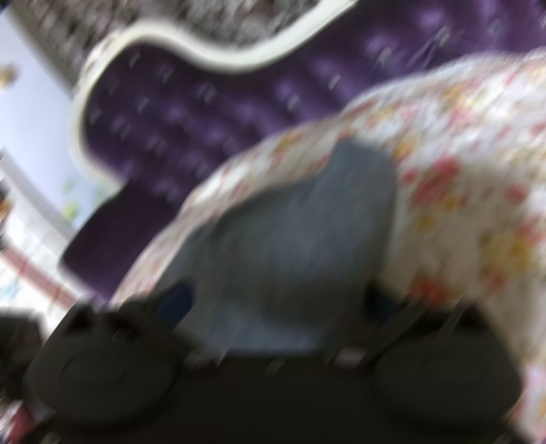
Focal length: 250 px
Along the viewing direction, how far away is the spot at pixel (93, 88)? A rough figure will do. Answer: About 51 cm.
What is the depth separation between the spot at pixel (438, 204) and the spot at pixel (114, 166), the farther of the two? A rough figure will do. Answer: About 45 cm.
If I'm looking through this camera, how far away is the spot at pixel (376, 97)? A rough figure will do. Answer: About 30 cm.
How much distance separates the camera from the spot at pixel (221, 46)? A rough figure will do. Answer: About 44 cm.
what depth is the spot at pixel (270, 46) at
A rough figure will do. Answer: About 39 cm.
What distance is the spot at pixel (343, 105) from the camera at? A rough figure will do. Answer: About 38 cm.
